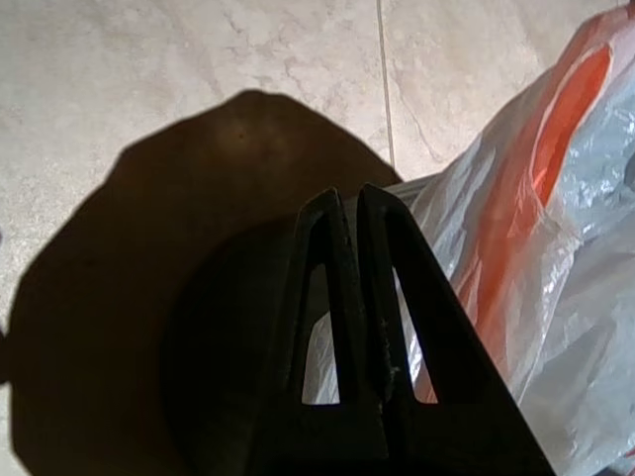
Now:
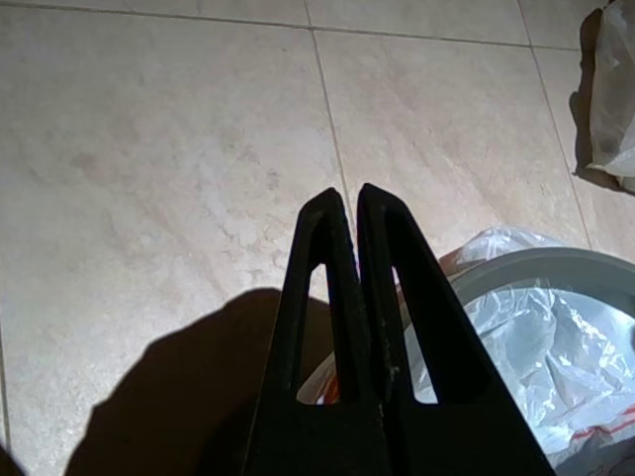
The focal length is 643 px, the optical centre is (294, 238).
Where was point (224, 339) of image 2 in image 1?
[219, 156]
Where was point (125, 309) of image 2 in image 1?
[100, 100]
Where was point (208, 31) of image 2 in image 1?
out of view
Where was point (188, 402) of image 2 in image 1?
[171, 225]
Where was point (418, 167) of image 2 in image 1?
out of view
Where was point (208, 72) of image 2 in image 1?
out of view
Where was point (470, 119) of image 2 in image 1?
out of view
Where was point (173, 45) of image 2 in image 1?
out of view
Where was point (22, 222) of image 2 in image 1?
out of view
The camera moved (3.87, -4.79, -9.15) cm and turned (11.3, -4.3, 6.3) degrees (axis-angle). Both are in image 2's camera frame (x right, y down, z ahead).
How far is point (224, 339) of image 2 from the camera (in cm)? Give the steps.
Same point in image 1: (219, 156)
Lens distortion: small
Corrected for the turn = (219, 156) rotated by (-11.3, 4.3, -6.3) degrees = (266, 289)
Shift in y = 289 - 339 = -50 px
Pixels from centre = 289 - 238 = 51 px
Depth = (focal length * move down - pixels from centre * move ahead) / shift = (643 * (-4.79) - 51 * (-9.15)) / (-50) = (-3079.97 - (-466.65)) / (-50) = -2613.32 / (-50) = 52.3 cm
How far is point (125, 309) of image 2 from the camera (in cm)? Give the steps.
Same point in image 1: (100, 100)
Lens distortion: small
Corrected for the turn = (100, 100) rotated by (-11.3, 4.3, -6.3) degrees = (148, 249)
Shift in y = 249 - 309 = -60 px
Pixels from centre = 249 - 238 = 11 px
Depth = (focal length * move down - pixels from centre * move ahead) / shift = (643 * (-4.79) - 11 * (-9.15)) / (-60) = (-3079.97 - (-100.65)) / (-60) = -2979.32 / (-60) = 49.7 cm
